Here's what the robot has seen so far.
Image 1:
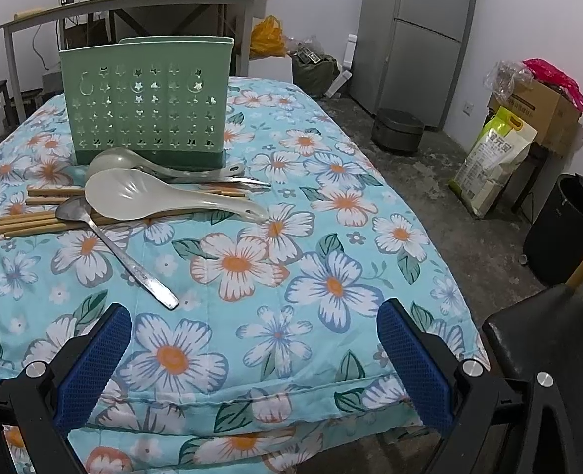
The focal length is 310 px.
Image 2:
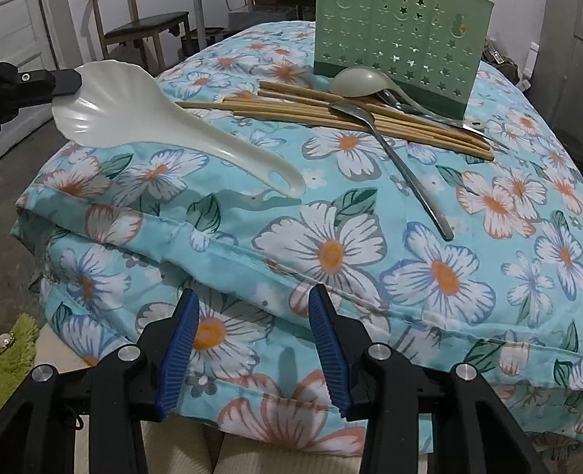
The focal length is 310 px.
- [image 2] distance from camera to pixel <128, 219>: 0.169 m
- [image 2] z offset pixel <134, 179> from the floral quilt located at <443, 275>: 0.038 m
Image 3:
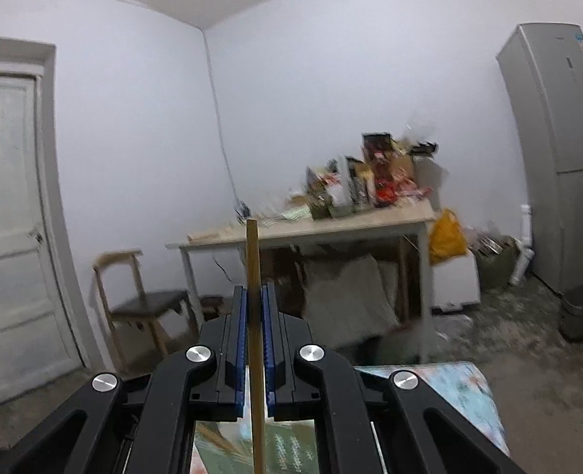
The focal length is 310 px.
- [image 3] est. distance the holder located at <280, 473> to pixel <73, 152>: 1.811 m
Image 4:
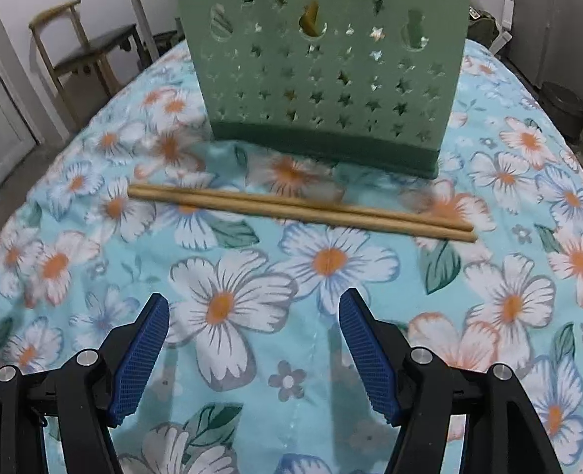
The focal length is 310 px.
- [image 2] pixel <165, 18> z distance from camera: 1.126 m
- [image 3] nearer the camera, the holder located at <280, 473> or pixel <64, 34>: the holder located at <280, 473>
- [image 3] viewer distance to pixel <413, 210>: 1.173 m
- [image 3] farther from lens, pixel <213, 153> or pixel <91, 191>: pixel <213, 153>
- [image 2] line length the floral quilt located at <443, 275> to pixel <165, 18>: 1.618 m
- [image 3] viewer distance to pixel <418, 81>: 1.938 m
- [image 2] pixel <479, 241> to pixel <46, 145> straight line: 1.647 m
